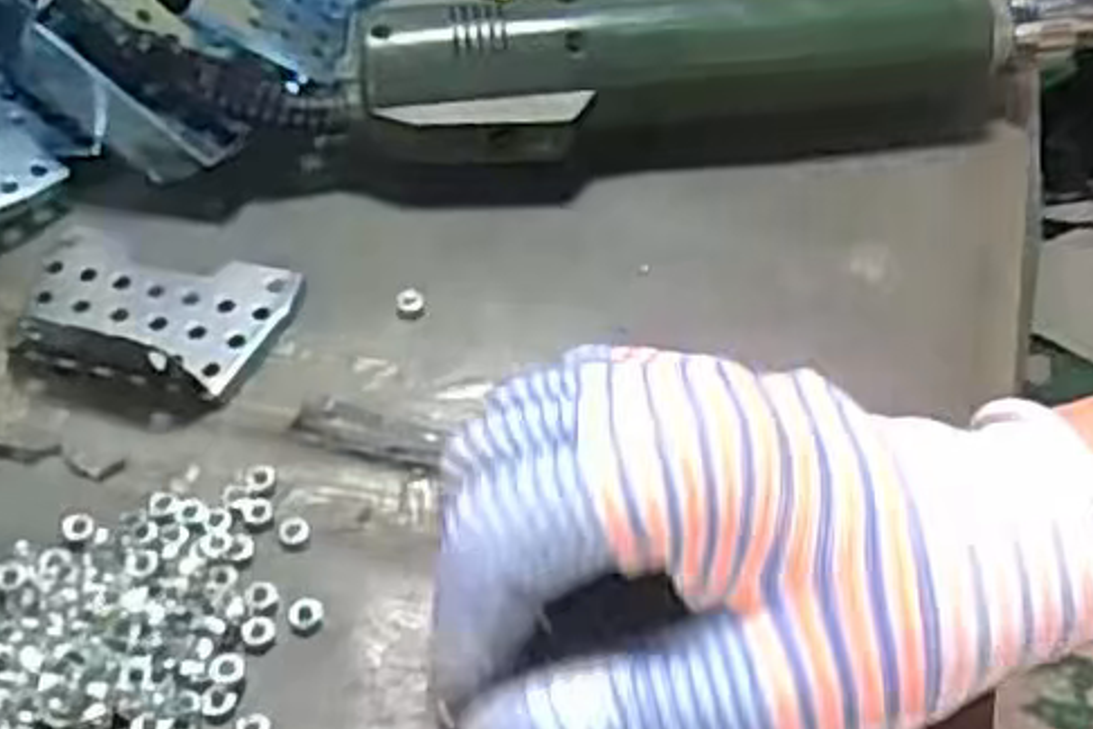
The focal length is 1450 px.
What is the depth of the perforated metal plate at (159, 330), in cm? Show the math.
Opposite edges: (36, 278), (276, 337)
Real span ~ 6.4 cm
Span in pixels = sqrt((276 - 36)**2 + (337 - 278)**2) = 247 px
Depth = focal length * real span / span in pixels = 1450 * 6.4 / 247 = 37.6 cm
